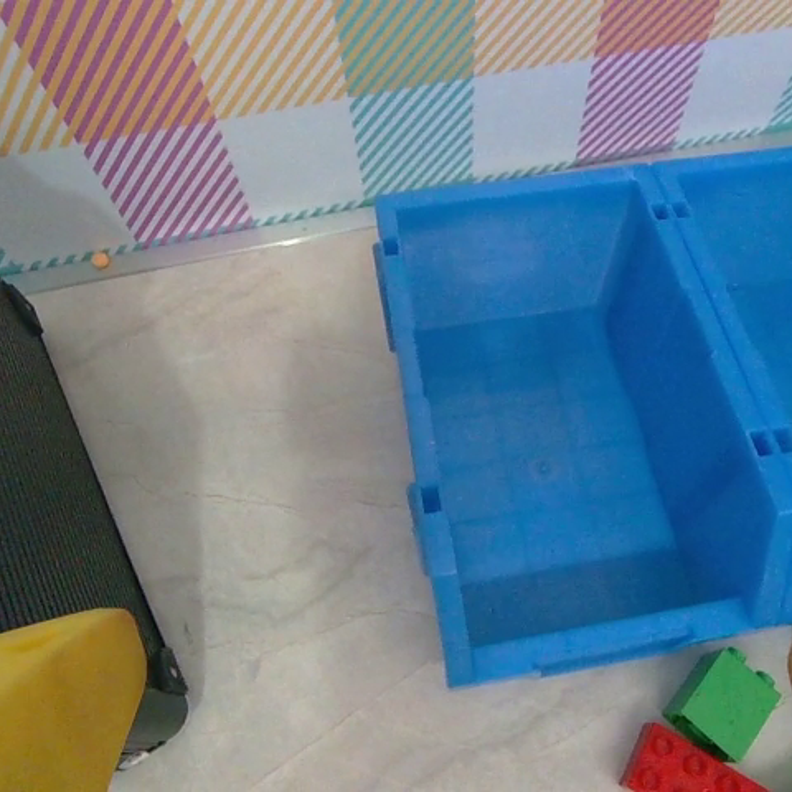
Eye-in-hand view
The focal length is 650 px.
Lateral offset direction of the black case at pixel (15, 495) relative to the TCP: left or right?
left

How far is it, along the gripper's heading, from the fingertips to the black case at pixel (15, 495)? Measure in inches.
5.7

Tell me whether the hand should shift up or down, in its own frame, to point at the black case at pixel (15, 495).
down

